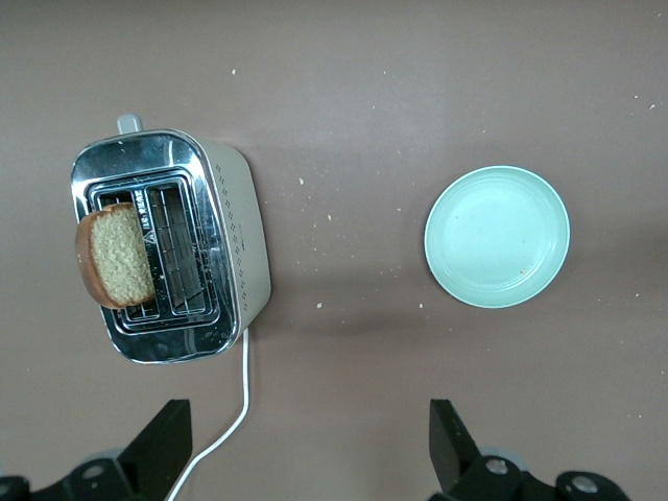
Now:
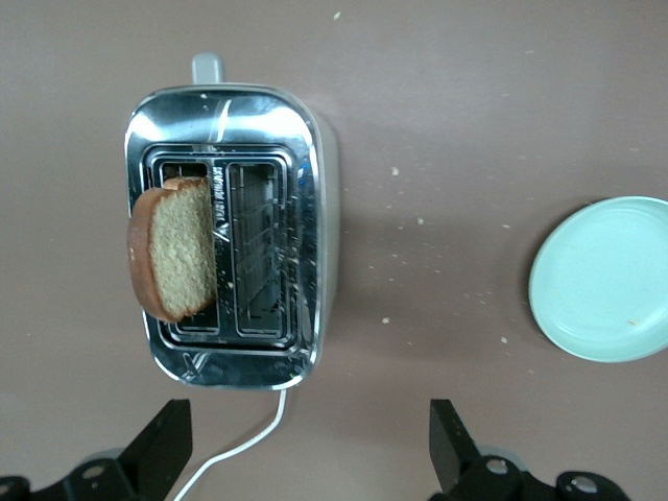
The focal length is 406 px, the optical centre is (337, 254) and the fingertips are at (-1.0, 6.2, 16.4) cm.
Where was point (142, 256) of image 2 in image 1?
[86, 258]
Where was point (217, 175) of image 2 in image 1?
[139, 196]
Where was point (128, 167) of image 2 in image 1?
[76, 201]
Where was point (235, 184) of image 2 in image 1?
[157, 203]
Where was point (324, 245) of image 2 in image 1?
[226, 236]
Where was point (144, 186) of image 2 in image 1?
[88, 213]
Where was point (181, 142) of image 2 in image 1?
[109, 177]
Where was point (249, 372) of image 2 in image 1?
[188, 344]
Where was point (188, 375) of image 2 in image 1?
[142, 356]
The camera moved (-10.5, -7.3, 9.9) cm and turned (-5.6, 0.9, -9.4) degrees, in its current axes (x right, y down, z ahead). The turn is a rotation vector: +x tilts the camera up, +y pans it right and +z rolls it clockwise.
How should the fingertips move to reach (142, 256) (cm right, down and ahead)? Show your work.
Same point in image 1: (86, 258)
Lens distortion: small
Corrected for the turn = (86, 258) rotated by (5.6, -0.9, 9.4) degrees = (81, 176)
Disparity in y = 176 - 256 = -80 px
Pixels from centre = 176 - 254 = -78 px
Depth = (focal length × move down - pixels from centre × move ahead) / disparity = (406 × (-7.3) - (-78) × 9.9) / (-80) = (-2963.8 - (-772.2)) / (-80) = -2191.6 / (-80) = 27.4 cm
Right of the camera = (x - centre x) × depth / focal length = (142 - 337) × 27.4 / 406 = -13.2 cm
Down from the camera = (y - centre y) × depth / focal length = (256 - 254) × 27.4 / 406 = 0.1 cm
From the fingertips = (right, down, depth) - fingertips = (-13.2, 0.1, 27.4) - (-1.0, 6.2, 16.4) = (-12.2, -6.1, 11.0) cm
Is that point where the fingertips would close? no
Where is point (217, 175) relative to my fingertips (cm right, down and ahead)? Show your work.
Same point in image 1: (139, 196)
Lens distortion: small
Corrected for the turn = (139, 196) rotated by (5.6, -0.9, 9.4) degrees = (142, 121)
Disparity in x = 142 - 217 = -75 px
Pixels from centre = 142 - 337 = -195 px
Depth = (focal length × move right - pixels from centre × move ahead) / disparity = (406 × (-10.5) - (-195) × 9.9) / (-75) = (-4263 - (-1930.5)) / (-75) = -2332.5 / (-75) = 31.1 cm
Right of the camera = (x - centre x) × depth / focal length = (217 - 337) × 31.1 / 406 = -9.2 cm
Down from the camera = (y - centre y) × depth / focal length = (175 - 254) × 31.1 / 406 = -6.1 cm
From the fingertips = (right, down, depth) - fingertips = (-9.2, -6.1, 31.1) - (-1.0, 6.2, 16.4) = (-8.2, -12.3, 14.7) cm
Is that point where the fingertips would close? no
